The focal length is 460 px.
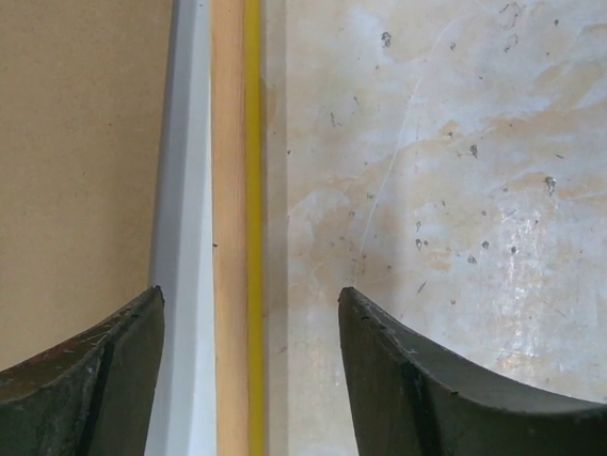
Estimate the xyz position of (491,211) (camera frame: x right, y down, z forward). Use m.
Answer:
(0.072, -0.006, 0.185)

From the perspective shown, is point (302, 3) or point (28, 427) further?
point (302, 3)

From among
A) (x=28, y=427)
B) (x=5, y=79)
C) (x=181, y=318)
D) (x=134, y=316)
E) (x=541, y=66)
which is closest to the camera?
(x=28, y=427)

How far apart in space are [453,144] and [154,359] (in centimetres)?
13.7

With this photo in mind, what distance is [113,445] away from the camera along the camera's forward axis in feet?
0.304

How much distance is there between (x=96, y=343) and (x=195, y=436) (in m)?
0.143

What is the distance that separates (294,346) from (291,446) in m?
0.046

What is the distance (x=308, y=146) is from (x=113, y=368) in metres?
0.130

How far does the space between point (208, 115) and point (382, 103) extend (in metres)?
0.074

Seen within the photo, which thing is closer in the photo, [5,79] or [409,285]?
[409,285]

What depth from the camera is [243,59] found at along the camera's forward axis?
196 mm

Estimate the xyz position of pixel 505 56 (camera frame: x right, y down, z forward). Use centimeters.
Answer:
(7.6, -6.5, 18.2)

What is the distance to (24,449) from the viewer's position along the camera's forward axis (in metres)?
0.057

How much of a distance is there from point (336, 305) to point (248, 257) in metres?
0.043

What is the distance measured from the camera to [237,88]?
19.4 centimetres

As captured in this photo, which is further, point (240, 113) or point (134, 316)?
point (240, 113)

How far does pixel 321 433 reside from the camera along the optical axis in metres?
0.203

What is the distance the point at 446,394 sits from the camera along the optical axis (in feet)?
0.234

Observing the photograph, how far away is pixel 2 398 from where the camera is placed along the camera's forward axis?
61mm

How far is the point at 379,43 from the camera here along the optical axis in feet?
0.625

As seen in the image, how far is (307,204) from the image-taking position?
0.199 meters

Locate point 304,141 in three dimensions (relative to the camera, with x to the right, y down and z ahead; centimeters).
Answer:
(0.0, -3.7, 19.8)

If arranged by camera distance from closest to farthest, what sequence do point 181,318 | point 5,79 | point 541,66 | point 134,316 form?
point 134,316 < point 541,66 < point 181,318 < point 5,79
